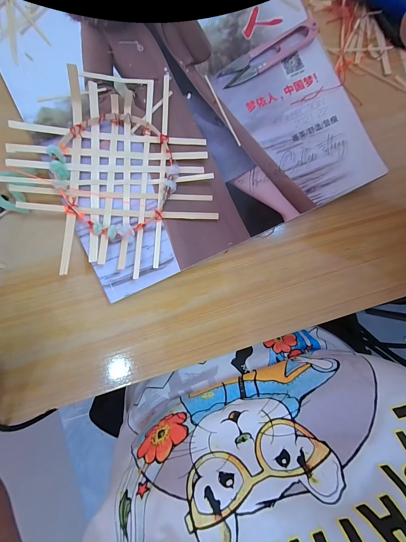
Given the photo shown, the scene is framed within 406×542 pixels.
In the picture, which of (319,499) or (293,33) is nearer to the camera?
(319,499)

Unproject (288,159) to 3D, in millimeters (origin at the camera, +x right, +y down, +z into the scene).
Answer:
(83, -107, 244)

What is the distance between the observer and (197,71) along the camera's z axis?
239 millimetres

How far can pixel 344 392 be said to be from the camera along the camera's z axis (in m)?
0.182

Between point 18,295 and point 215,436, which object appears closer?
point 215,436

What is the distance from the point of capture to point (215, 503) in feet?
0.469

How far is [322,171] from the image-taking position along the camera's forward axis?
0.798 feet

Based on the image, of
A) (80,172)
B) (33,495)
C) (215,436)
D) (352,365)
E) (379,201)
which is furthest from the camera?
(33,495)

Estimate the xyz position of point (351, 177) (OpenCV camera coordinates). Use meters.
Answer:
(0.141, -0.089, 0.241)

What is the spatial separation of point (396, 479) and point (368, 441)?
1.9 cm

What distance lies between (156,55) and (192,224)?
0.526 feet

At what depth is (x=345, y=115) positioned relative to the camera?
0.244 m

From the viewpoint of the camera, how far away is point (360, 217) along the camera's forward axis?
10.05 inches

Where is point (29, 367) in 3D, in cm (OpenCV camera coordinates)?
(-15.4, 8.6, 22.5)

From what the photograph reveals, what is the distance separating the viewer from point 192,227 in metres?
0.236

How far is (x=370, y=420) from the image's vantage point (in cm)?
16.2

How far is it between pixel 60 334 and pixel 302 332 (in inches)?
9.40

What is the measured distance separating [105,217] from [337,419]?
0.769 ft

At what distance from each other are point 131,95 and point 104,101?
1.01 inches

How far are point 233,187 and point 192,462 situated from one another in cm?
22.1

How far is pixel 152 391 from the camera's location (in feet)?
0.874

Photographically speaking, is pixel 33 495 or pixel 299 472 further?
pixel 33 495

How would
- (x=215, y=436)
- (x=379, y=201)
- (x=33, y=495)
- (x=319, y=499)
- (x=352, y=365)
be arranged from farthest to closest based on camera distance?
1. (x=33, y=495)
2. (x=379, y=201)
3. (x=352, y=365)
4. (x=215, y=436)
5. (x=319, y=499)
